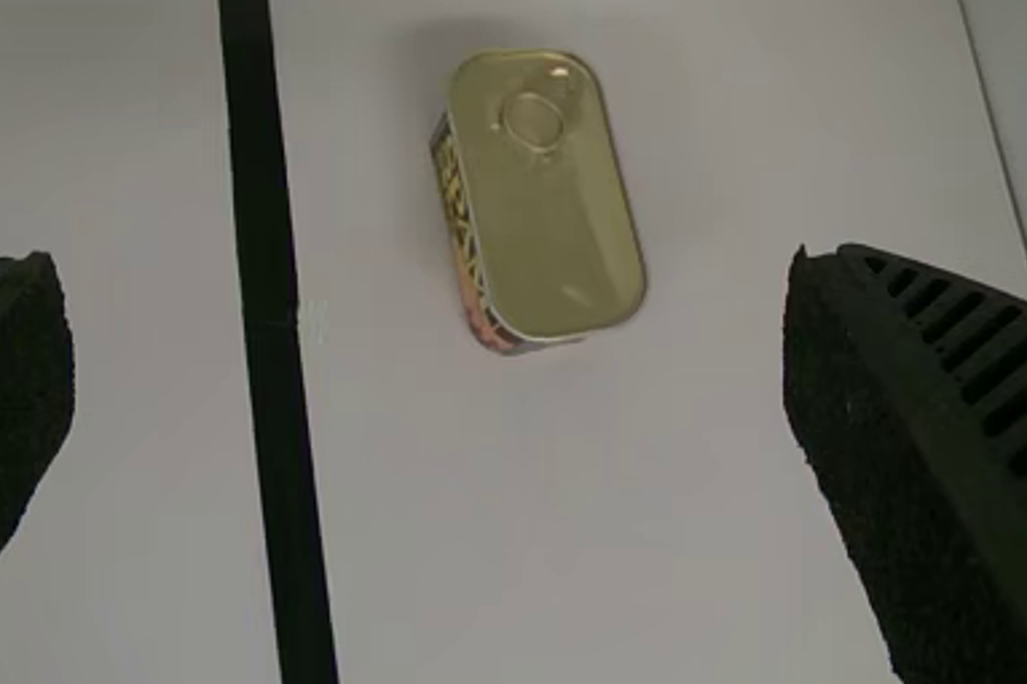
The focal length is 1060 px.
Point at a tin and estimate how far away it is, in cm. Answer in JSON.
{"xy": [548, 202], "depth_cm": 35.3}
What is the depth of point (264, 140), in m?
0.386
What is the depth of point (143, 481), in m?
0.346
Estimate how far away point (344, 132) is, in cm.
39.3
